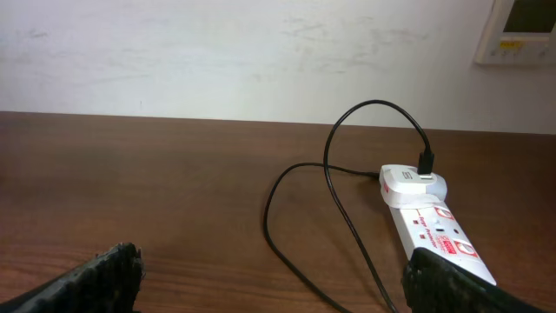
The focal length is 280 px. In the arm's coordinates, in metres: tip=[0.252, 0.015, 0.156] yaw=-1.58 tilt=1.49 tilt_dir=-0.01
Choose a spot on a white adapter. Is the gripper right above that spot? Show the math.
White adapter: pixel (413, 194)
Where the gripper would land: below the image
Offset right in the image: about 0.161 m
Offset up in the image: about 0.200 m
Image right, in the arm's axes = (cos(yaw), sin(yaw)) = (cos(-1.58), sin(-1.58)) = (-0.009, -1.000)
Image up, in the arm's axes = (-sin(yaw), cos(yaw)) = (1.000, -0.009)
Move = offset right * image right + offset up * image up = 0.161 * (-0.009, -1.000) + 0.200 * (1.000, -0.009) = (0.199, -0.163) m
Goal = tip + move = (0.252, 0.015) + (0.199, -0.163) = (0.451, -0.148) m
Length of the move = sqrt(0.199^2 + (-0.163)^2) = 0.257 m
Lined up (within 0.02 m)? 0.257 >= 0.02, so no
